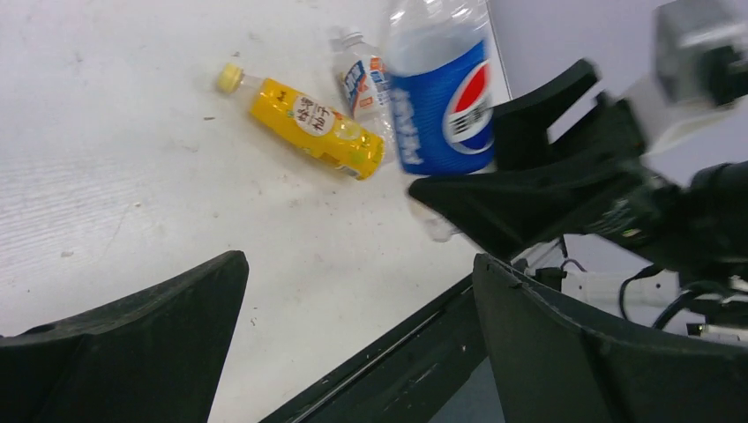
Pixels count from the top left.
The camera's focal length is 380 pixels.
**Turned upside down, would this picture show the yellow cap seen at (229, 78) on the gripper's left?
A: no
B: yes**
A

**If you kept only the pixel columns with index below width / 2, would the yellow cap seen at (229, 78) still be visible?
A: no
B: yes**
B

